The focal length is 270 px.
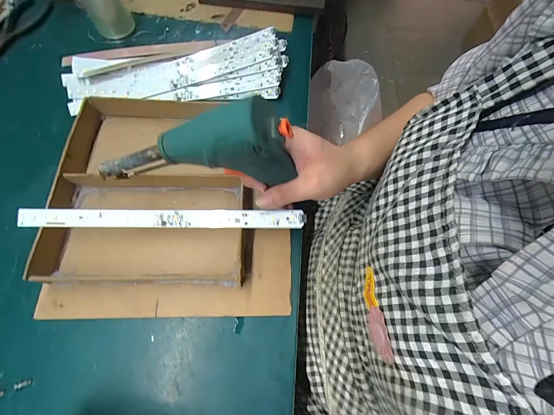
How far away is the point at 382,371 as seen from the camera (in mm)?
212

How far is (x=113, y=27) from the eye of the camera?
0.417 meters

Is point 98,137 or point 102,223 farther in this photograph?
point 98,137

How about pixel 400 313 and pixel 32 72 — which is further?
pixel 32 72

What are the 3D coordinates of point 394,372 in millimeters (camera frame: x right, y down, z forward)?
(87, 122, 199)

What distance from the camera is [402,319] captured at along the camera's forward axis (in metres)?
0.192

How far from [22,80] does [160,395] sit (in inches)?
18.18

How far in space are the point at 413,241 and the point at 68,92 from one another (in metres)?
0.465

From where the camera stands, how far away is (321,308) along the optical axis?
1.017 feet

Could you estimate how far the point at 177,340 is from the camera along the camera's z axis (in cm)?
27.0

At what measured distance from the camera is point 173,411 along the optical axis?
0.816 ft

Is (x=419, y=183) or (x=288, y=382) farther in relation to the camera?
(x=288, y=382)

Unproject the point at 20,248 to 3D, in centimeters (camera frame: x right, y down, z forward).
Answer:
(-28.4, 4.5, 29.8)

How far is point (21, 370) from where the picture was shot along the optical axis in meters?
0.256

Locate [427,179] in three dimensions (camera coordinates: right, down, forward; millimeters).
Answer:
(110, -20, 197)

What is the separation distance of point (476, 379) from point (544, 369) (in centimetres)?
3.5

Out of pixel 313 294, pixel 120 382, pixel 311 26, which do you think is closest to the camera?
pixel 120 382

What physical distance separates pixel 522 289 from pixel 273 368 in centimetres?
21.9

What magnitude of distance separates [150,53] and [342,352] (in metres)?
0.478

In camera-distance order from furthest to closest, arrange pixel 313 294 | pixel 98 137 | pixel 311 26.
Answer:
pixel 311 26
pixel 98 137
pixel 313 294

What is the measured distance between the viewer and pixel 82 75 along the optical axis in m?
0.379

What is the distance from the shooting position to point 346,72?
26.25 inches

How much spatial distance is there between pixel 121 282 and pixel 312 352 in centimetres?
22.4
